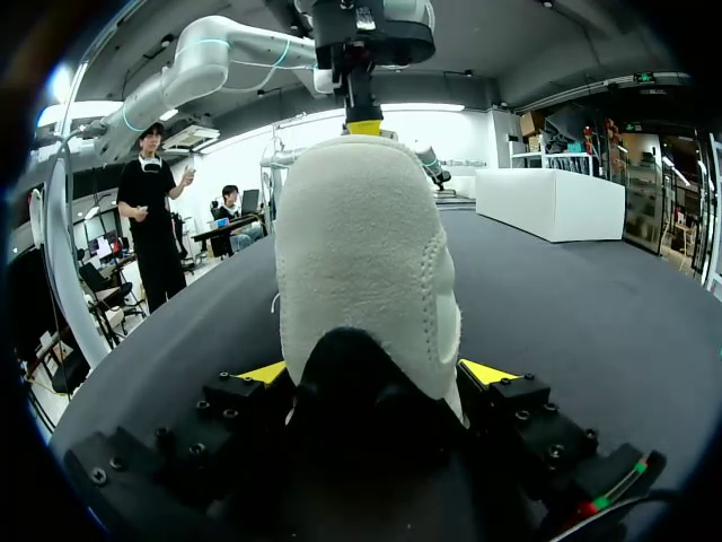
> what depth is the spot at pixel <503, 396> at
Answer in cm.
6.4 cm
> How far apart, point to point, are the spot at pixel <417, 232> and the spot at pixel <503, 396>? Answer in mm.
63 mm
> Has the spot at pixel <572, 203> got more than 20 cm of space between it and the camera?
yes
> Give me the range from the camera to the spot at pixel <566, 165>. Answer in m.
2.336 m
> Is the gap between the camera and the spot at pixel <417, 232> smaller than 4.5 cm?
no
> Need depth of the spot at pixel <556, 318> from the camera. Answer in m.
0.159 m
